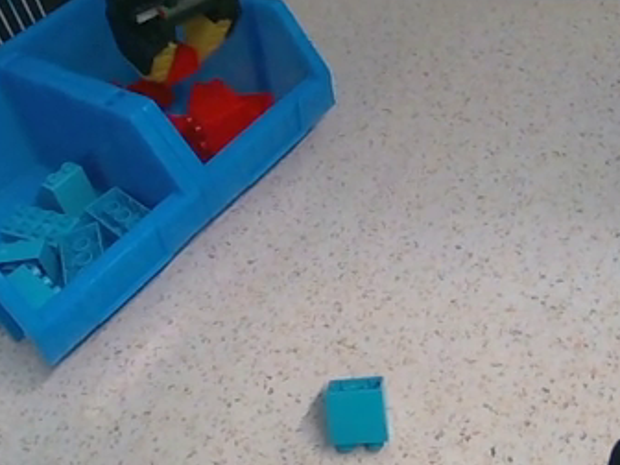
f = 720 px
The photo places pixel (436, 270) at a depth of 48 centimetres.
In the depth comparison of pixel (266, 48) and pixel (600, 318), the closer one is pixel (600, 318).
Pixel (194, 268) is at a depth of 52 centimetres.
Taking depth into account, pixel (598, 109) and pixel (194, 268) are 33 centimetres apart.
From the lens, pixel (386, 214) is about 53 centimetres away.
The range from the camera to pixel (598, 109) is 57 centimetres.
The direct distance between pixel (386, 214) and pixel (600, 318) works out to 16 centimetres.
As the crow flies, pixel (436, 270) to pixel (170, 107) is 29 centimetres.
